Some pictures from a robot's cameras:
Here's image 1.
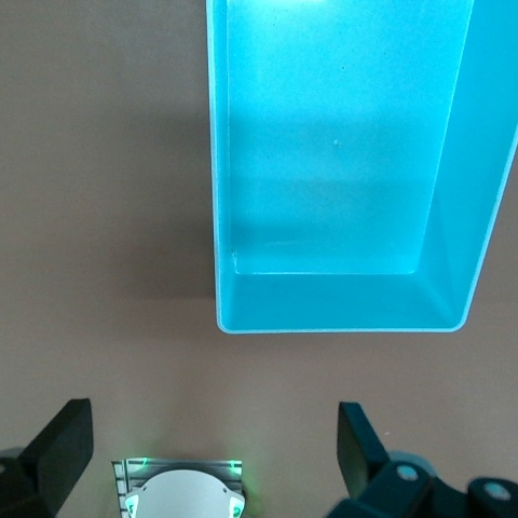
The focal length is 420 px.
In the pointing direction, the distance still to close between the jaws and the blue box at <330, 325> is 235 mm.
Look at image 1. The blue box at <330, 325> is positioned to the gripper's right.
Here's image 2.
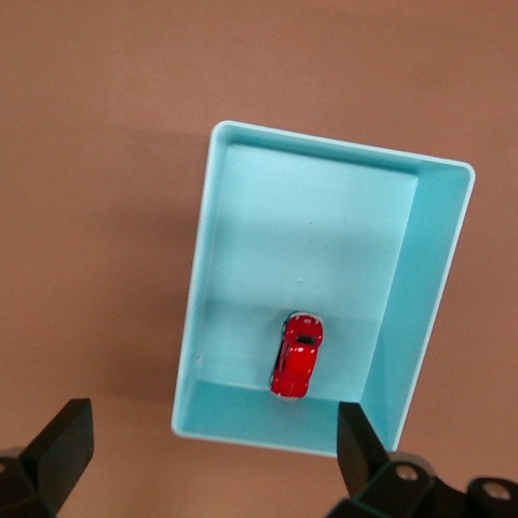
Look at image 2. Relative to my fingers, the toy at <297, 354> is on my right.
